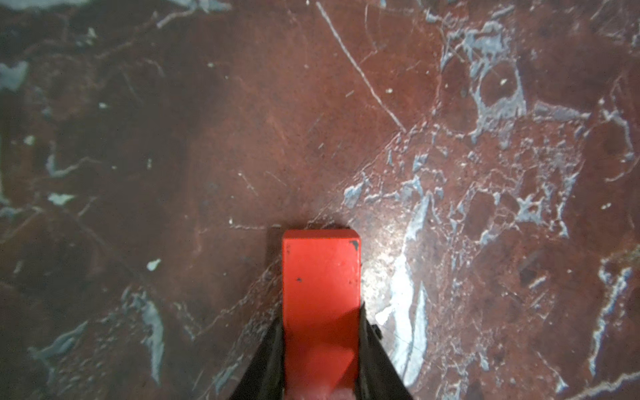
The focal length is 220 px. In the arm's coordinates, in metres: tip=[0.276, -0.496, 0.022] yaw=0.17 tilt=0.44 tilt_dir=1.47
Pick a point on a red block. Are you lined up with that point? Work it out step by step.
Red block: pixel (320, 294)
Where the gripper would land: (319, 325)
Gap right in the picture ~ -0.001 m
Gap up in the picture ~ 0.018 m
Picture right, in the arm's axes = (cos(yaw), sin(yaw)) = (cos(0.17), sin(0.17)) = (0.986, 0.169)
Picture up, in the arm's axes = (-sin(yaw), cos(yaw)) = (-0.169, 0.986)
Move = gap right * picture right + gap up * picture up = -0.001 * (0.986, 0.169) + 0.018 * (-0.169, 0.986) = (-0.004, 0.018) m
New position = tip + move = (0.276, -0.496) + (-0.004, 0.018) = (0.272, -0.478) m
Distance to move = sqrt((-0.004)**2 + 0.018**2) = 0.018 m
Lined up (within 0.02 m)? 0.018 < 0.02, so yes
